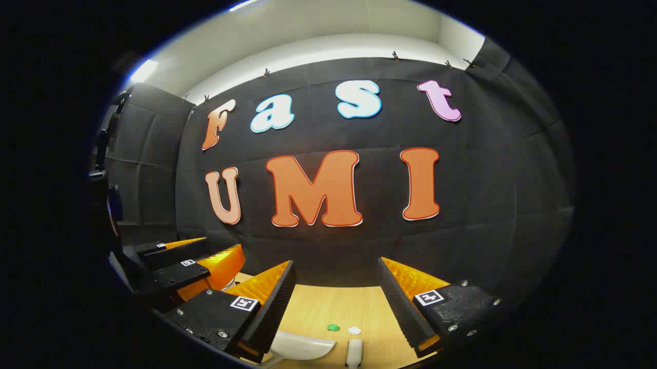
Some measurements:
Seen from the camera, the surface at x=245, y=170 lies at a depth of 675 millimetres.
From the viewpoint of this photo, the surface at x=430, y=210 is 529 millimetres away.
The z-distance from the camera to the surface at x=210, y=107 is 748 millimetres.
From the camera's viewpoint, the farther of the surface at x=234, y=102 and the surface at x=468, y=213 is the surface at x=234, y=102.
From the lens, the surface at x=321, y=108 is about 605 millimetres away.
